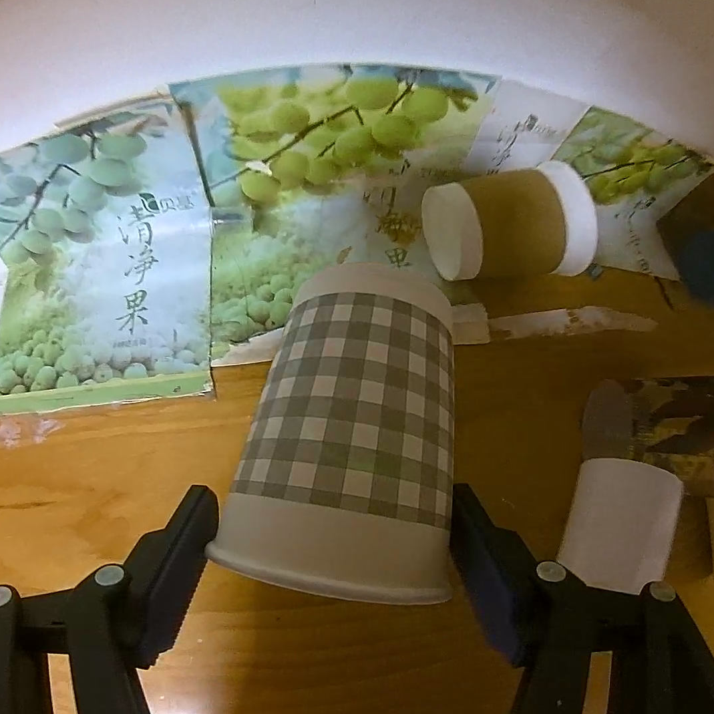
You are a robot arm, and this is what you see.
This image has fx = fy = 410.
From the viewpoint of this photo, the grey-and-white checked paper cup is 8.0cm away.
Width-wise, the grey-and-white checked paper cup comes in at 5.0cm.
